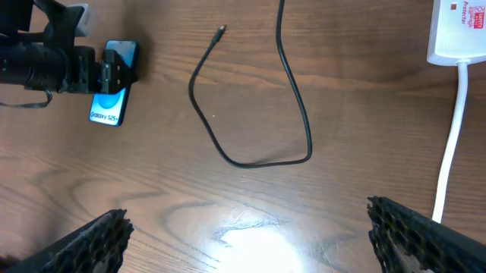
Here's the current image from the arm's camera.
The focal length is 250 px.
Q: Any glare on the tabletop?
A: Yes, a soft bright reflection near the bottom centre.
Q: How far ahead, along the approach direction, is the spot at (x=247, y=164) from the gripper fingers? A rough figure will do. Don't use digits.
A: twenty-three centimetres
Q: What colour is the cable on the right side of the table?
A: The cable on the right is white.
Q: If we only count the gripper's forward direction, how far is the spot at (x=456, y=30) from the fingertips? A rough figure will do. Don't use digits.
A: twenty-two centimetres
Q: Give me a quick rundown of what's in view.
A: A brown wood-grain surface has a black cable lying across it, with a white cable and a white block-like item on the right. At the upper left, a black robotic gripper is at a small blue-and-white object. Dark gripper fingers also poke in at the bottom left and bottom right corners.
